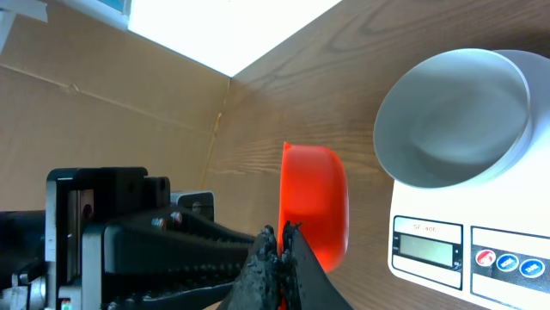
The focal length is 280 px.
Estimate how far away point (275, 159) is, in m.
0.578
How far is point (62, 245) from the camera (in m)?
0.118
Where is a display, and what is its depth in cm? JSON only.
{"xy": [424, 249], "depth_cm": 26.6}
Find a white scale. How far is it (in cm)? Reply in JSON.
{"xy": [468, 242], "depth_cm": 23.7}
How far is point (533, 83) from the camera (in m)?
0.215
